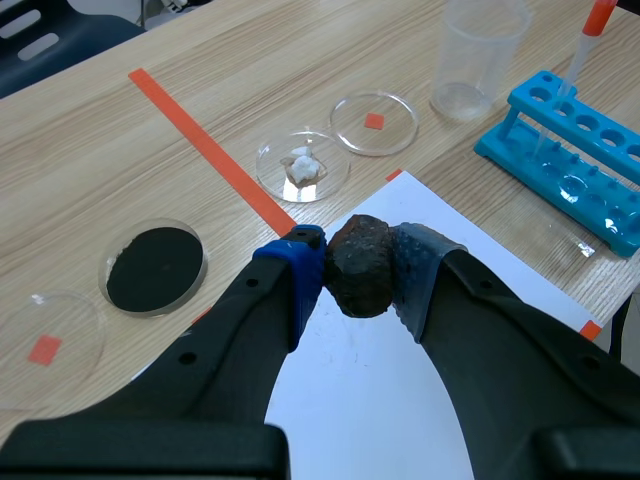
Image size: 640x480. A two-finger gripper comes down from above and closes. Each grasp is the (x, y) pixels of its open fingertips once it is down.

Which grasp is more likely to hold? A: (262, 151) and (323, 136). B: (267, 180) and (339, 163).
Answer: B

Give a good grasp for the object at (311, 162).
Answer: [[276, 174], [326, 159]]

